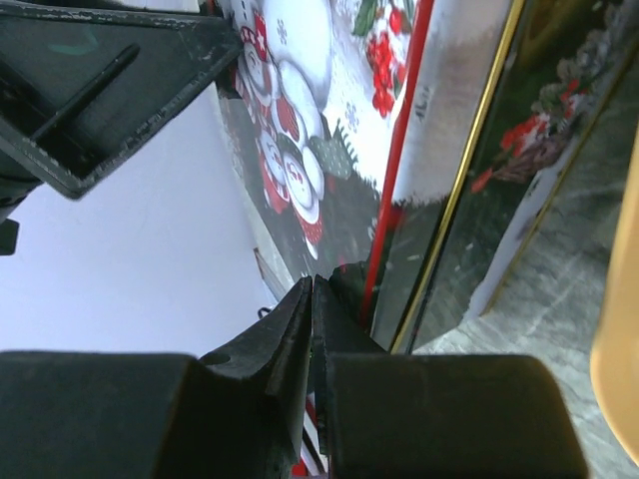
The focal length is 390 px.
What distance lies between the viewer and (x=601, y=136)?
3.97 inches

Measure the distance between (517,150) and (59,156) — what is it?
0.497 ft

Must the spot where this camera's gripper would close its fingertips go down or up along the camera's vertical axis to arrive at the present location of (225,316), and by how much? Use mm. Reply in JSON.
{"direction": "down", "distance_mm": 148}

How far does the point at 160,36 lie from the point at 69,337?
0.720m

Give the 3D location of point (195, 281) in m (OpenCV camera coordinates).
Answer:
(-0.254, 0.086, 0.754)

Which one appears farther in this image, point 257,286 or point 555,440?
point 257,286

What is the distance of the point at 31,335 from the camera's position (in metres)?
0.655

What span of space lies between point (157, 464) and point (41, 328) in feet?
2.597

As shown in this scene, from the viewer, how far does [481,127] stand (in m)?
0.078

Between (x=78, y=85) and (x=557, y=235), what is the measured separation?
0.175 metres

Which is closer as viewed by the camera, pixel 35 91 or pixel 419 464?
pixel 419 464

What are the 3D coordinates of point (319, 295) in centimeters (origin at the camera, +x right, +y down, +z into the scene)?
(-0.2, 1.8, 12.1)

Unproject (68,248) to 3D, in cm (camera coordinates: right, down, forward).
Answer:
(-41.7, 1.9, 62.6)

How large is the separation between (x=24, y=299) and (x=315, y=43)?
73.8 cm

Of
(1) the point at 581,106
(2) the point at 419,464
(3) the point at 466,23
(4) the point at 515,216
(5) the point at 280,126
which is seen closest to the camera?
(2) the point at 419,464

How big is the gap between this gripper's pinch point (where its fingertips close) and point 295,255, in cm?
3.1

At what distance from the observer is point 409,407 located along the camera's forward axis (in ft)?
0.102

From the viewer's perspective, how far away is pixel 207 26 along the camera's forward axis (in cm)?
14.1

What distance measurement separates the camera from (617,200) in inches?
4.09

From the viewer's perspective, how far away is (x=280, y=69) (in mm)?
118

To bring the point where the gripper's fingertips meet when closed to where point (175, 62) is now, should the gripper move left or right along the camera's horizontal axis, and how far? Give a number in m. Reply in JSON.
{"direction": "left", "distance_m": 0.051}

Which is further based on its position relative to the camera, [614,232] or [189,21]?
[189,21]

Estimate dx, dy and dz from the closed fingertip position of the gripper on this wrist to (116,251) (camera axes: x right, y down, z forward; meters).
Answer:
(-0.353, 0.006, 0.514)

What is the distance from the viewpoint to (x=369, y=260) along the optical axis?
102 mm

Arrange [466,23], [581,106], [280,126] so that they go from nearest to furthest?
[466,23] < [581,106] < [280,126]

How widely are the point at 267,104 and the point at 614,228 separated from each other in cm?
11.6

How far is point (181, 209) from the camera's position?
68.2 cm
